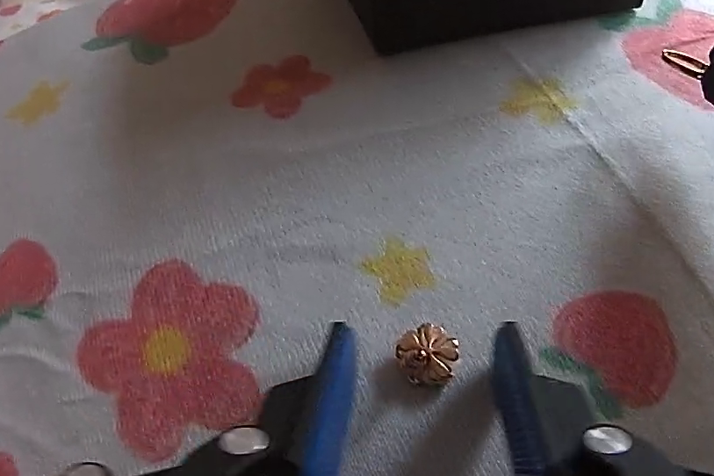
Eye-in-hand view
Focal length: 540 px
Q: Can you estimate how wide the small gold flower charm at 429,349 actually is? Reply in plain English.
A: I'd estimate 1.5 centimetres.
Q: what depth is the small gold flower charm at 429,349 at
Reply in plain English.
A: 12.3 centimetres.
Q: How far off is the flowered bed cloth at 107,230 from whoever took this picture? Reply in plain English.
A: Roughly 15.0 centimetres.
